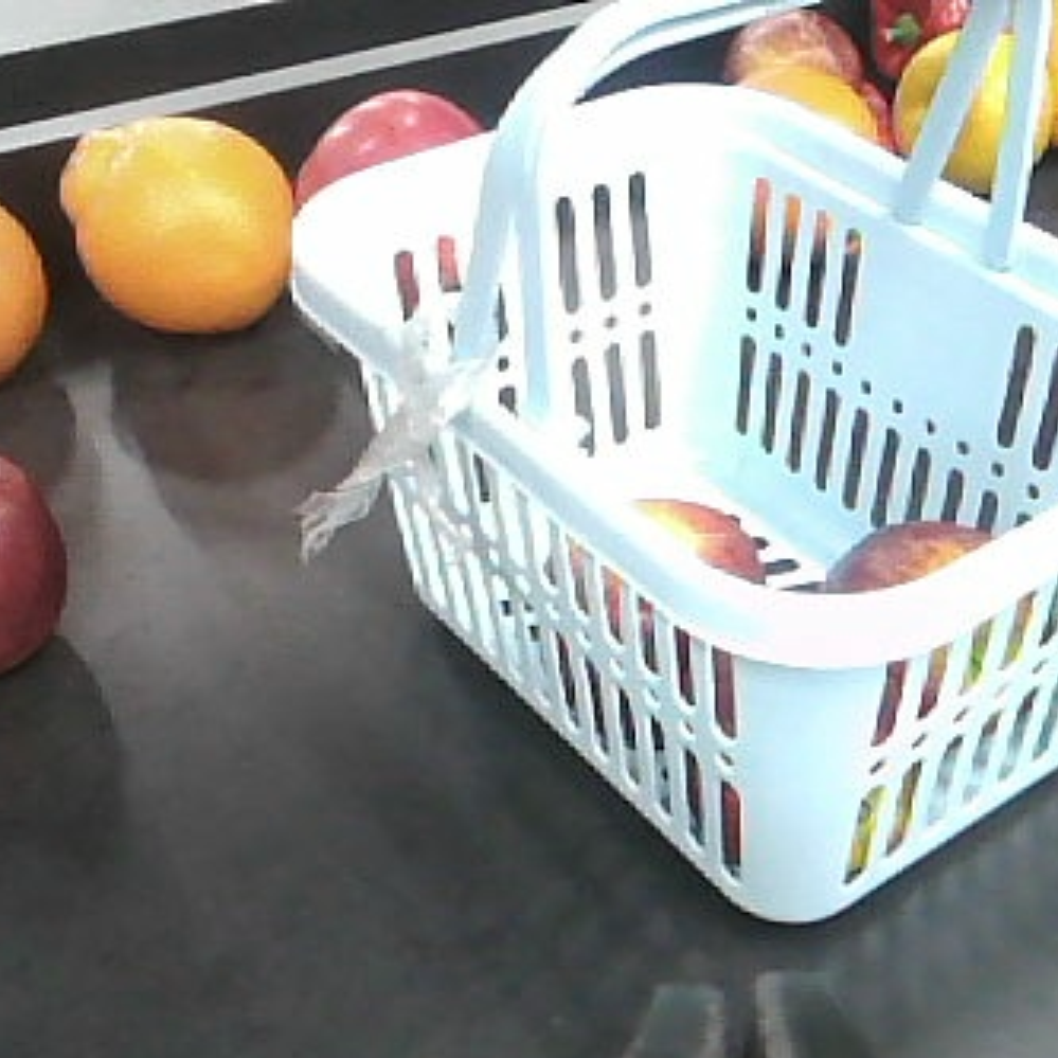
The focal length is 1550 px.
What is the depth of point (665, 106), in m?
0.549
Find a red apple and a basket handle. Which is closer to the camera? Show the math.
Red apple: at (389, 125), depth ≈ 68.4 cm
Basket handle: at (573, 65), depth ≈ 35.4 cm
Depths: 35.4 < 68.4
Closer: basket handle
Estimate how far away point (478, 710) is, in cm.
54.8
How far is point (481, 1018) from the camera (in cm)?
45.7
